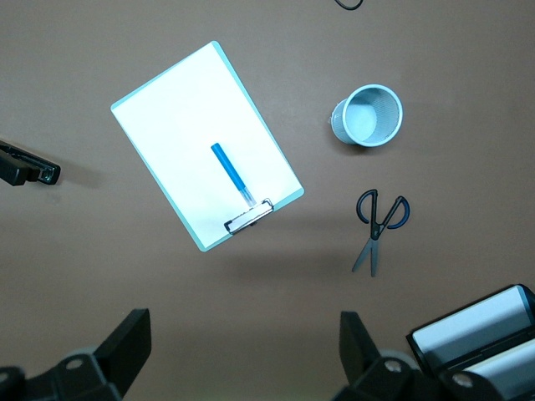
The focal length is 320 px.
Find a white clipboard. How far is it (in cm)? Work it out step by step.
Location: (196, 106)
Edges: (162, 72), (247, 208)
Apparent span = √((247 - 162)² + (208 - 72)²) = 160 px
Actual span ≈ 28.1 cm
Distance from the camera = focal length × actual span / apparent span = 320 × 28.1 / 160 = 56.2 cm
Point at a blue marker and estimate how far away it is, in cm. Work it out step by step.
Location: (216, 146)
Edges: (214, 145), (252, 205)
Apparent span = √((252 - 214)² + (205 - 145)²) = 71 px
Actual span ≈ 12.7 cm
Distance from the camera = focal length × actual span / apparent span = 320 × 12.7 / 71 = 57.2 cm
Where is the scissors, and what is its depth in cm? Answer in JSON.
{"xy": [376, 227], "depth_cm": 59.3}
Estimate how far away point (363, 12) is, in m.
0.547
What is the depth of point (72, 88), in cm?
56.5
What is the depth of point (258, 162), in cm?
58.0
